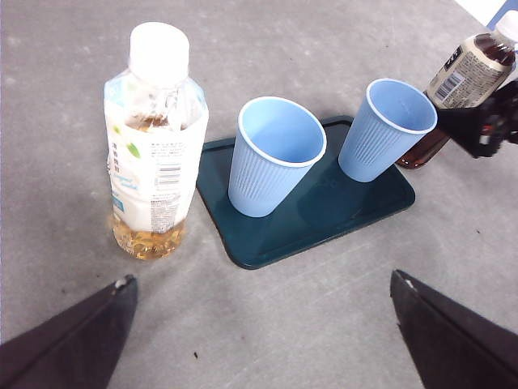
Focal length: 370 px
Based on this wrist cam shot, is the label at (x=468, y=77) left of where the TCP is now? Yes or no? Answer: No
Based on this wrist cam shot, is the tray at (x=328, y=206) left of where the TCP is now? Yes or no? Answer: No
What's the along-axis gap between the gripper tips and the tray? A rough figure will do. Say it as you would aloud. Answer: Twenty-nine centimetres
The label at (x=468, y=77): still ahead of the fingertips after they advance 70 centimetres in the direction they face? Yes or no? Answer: No
